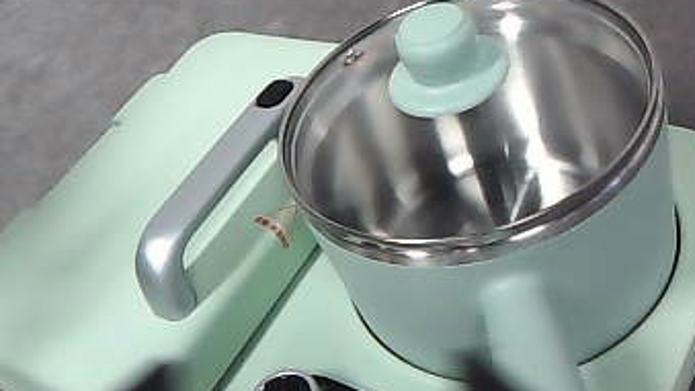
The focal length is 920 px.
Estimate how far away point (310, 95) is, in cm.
41.8
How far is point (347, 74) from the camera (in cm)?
42.3
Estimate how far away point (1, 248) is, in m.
0.508
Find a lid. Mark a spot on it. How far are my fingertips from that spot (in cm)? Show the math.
Where the fingertips would meet: at (319, 386), depth ≈ 12.3 cm
Lid: at (493, 111), depth ≈ 36.2 cm
Forward = object depth − fingertip depth = 36.2 − 12.3 = 23.9 cm
Right of the fingertips ≈ 7.0 cm
Down from the fingertips ≈ -5.1 cm
Straight-line distance = √(forward² + right² + down²) = √(23.9² + 7.0² + (-5.1)²) = 25.4 cm
